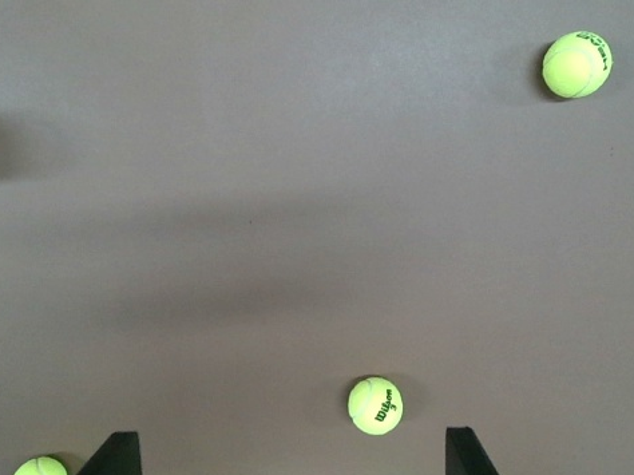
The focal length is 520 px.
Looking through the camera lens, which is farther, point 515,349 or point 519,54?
point 515,349

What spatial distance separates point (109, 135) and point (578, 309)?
0.607 meters

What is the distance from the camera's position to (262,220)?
2.054ft

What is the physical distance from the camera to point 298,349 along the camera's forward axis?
26.05 inches

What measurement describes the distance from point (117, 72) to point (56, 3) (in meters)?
0.096

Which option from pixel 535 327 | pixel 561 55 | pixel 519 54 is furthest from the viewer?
pixel 535 327

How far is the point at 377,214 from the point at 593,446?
430mm

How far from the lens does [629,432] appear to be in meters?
0.666

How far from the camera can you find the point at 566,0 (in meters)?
0.557

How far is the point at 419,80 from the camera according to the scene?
22.95 inches

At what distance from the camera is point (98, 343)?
2.206ft

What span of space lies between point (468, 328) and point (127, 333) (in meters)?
0.435

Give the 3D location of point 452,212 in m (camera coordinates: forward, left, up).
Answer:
(0.613, -0.162, 0.030)

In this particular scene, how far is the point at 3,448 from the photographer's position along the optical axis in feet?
2.341

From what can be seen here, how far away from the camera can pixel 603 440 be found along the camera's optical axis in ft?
2.201

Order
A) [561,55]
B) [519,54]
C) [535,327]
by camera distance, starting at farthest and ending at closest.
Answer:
[535,327], [519,54], [561,55]

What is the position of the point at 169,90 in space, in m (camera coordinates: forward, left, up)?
(0.598, 0.169, 0.168)

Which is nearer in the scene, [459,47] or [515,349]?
[459,47]

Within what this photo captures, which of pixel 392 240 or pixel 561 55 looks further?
pixel 392 240

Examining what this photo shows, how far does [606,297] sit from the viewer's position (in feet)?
2.059

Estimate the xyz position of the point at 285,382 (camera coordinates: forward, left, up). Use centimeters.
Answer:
(67.3, 4.1, -18.9)

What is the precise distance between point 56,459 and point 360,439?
42.1 centimetres

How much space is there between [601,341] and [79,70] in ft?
2.329
